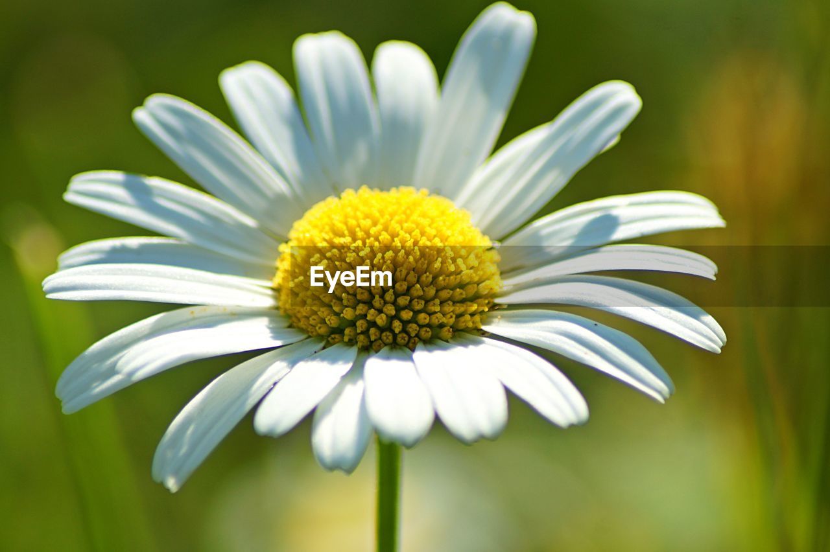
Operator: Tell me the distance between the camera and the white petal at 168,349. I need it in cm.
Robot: Approximately 8.1 centimeters.
